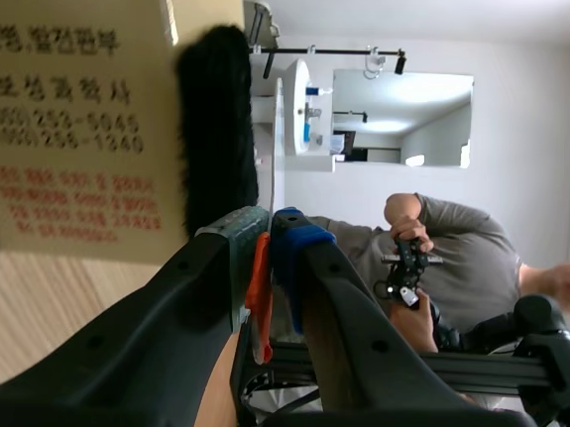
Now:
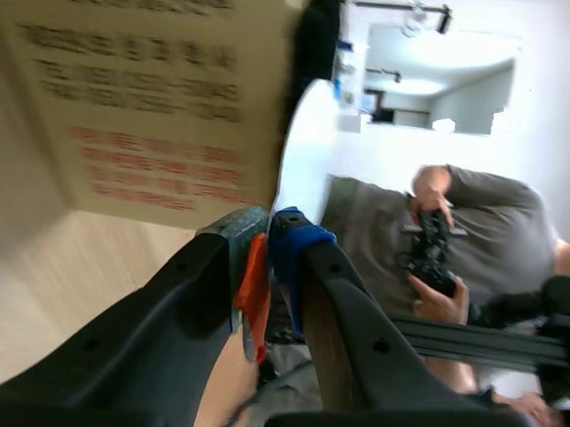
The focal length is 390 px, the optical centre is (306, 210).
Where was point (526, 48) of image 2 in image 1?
[478, 83]
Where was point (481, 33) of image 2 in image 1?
[437, 72]
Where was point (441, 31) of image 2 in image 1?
[398, 72]
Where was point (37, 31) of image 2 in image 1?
out of view
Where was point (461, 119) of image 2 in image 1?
[430, 153]
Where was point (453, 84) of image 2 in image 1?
[419, 121]
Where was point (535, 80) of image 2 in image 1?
[493, 112]
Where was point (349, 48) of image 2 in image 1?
[315, 92]
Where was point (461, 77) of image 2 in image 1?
[425, 114]
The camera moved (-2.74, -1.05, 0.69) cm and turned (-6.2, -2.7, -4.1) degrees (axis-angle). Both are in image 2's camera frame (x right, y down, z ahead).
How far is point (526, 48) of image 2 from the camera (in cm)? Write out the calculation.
In image 1: (478, 83)
Lens distortion: small
With the camera's turn undone = (478, 83) rotated by (6.2, 2.7, 4.1) degrees = (519, 45)
Parallax in x = 519 - 526 = -7 px, too small to triangulate
Depth ≈ 216.3 cm
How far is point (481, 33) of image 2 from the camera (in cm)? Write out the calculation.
In image 1: (437, 72)
Lens distortion: small
With the camera's turn undone = (437, 72) rotated by (6.2, 2.7, 4.1) degrees = (476, 31)
Parallax in x = 476 - 481 = -5 px, too small to triangulate
Depth ≈ 218.9 cm
